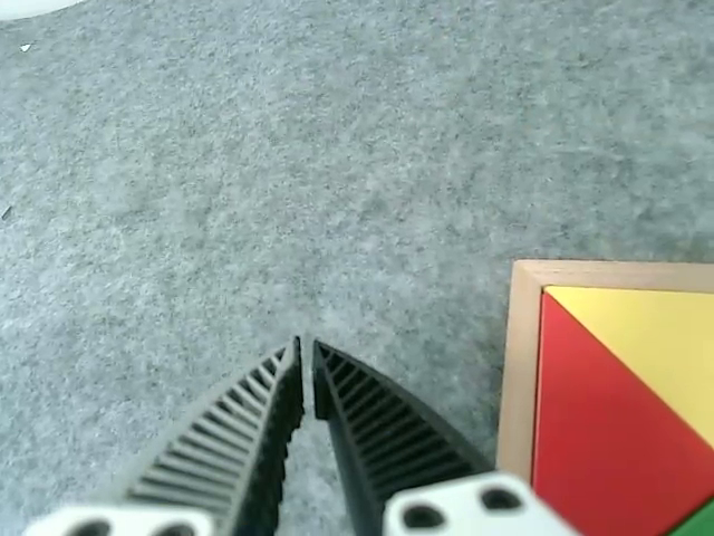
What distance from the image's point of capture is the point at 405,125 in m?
0.200

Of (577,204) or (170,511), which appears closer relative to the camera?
(170,511)

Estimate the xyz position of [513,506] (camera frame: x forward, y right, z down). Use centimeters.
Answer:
(7.3, 2.3, 3.4)

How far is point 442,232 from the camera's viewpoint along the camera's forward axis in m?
0.175

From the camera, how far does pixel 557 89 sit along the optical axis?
18.5cm

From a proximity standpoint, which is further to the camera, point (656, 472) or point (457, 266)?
point (457, 266)

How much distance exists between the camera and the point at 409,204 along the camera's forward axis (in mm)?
184

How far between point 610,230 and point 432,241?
2.19 inches

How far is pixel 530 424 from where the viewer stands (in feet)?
0.433

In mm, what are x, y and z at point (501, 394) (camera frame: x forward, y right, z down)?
(146, 42, 35)

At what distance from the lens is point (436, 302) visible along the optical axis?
6.50 inches

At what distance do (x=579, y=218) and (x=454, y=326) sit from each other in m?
0.053

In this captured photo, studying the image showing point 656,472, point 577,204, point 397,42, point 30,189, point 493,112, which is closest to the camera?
point 656,472

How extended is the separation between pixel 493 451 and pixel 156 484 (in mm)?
94

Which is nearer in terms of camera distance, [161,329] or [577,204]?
[577,204]

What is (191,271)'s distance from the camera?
0.203m

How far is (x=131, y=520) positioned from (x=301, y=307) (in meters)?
0.113

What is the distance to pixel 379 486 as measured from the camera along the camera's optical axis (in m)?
0.080

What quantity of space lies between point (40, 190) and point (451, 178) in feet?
0.690

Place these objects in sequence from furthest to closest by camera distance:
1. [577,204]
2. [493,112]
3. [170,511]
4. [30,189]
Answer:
[30,189] → [493,112] → [577,204] → [170,511]

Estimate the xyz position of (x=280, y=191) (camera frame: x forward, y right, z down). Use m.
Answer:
(0.206, -0.032, -0.033)

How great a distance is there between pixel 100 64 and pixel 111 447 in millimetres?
222

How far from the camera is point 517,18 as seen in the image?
0.673 ft
